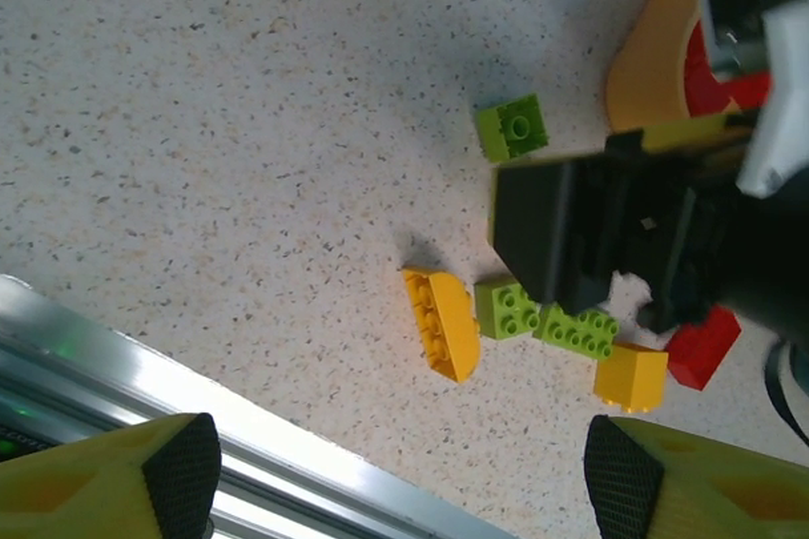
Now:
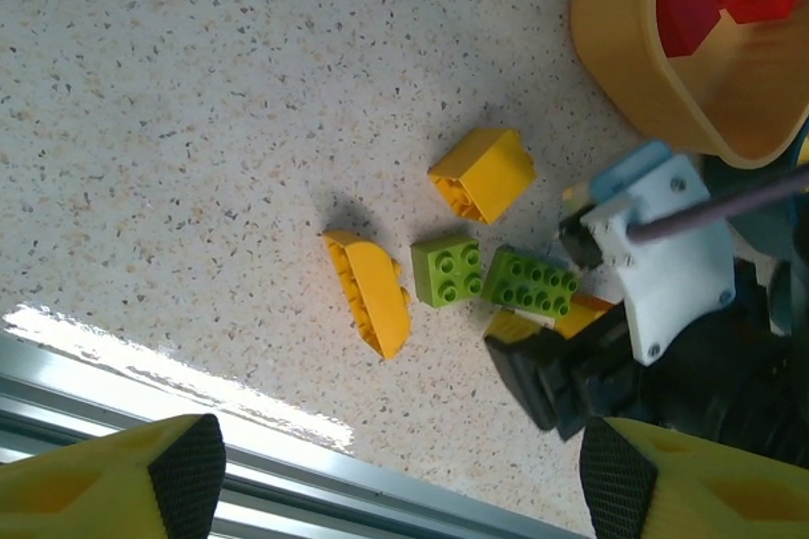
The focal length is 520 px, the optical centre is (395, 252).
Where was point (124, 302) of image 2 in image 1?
[234, 320]
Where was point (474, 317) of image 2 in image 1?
[526, 355]
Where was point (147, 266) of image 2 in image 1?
[256, 288]
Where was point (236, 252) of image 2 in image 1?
[329, 280]
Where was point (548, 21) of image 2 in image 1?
[586, 99]
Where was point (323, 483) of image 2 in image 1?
[385, 518]
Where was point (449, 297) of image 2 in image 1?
[510, 330]
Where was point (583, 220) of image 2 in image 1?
moved
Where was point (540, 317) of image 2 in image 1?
[585, 358]
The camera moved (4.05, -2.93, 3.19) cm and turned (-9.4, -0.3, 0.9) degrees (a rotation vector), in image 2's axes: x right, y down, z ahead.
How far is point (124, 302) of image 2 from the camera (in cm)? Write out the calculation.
Match in image 1: (234, 320)
Lens distortion: small
Corrected for the turn = (234, 320) rotated by (9.4, 0.3, -0.9) degrees = (239, 237)
Disparity in x = 239 − 124 = 115 px
Pixels from centre = 239 − 395 = -156 px
Depth = (focal length × move right − pixels from centre × move ahead) ÷ disparity = (520 × 4.05 − (-156) × 3.19) ÷ 115 = (2106 − (-497.64)) ÷ 115 = 2603.64 ÷ 115 = 22.6 cm
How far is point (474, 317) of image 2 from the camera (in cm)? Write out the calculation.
Match in image 1: (526, 355)
Lens distortion: small
Corrected for the turn = (526, 355) rotated by (9.4, 0.3, -0.9) degrees = (527, 266)
Disparity in x = 527 − 474 = 53 px
Pixels from centre = 527 − 395 = 132 px
Depth = (focal length × move right − pixels from centre × move ahead) ÷ disparity = (520 × 4.05 − 132 × 3.19) ÷ 53 = (2106 − 421.08) ÷ 53 = 1684.92 ÷ 53 = 31.8 cm
